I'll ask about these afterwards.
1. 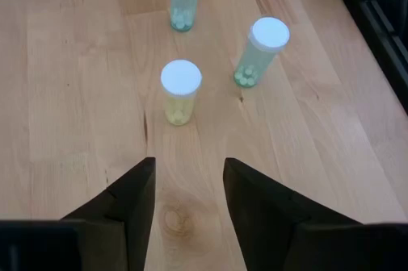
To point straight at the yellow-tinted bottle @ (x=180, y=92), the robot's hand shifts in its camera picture up.
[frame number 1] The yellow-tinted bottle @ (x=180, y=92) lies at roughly 17 cm from the camera.
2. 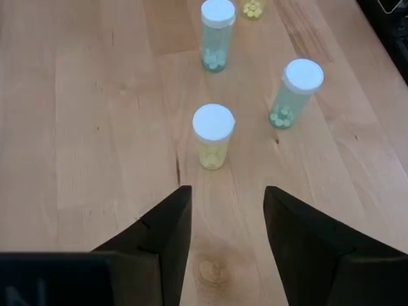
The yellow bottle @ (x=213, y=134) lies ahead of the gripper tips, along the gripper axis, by 8 cm.
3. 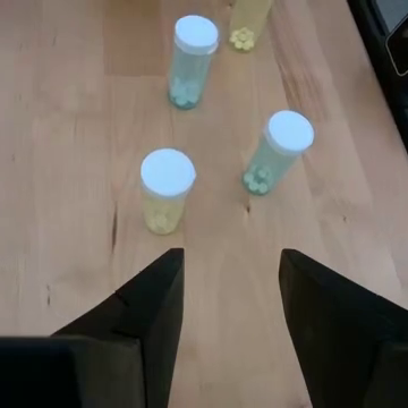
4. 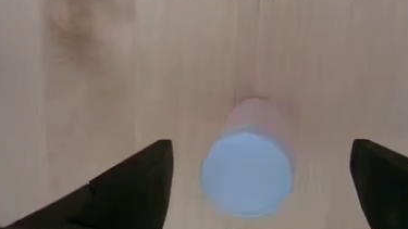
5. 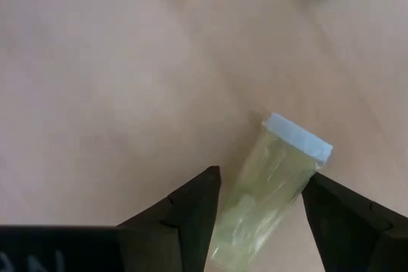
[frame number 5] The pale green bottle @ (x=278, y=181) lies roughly 1 cm from the fingertips.
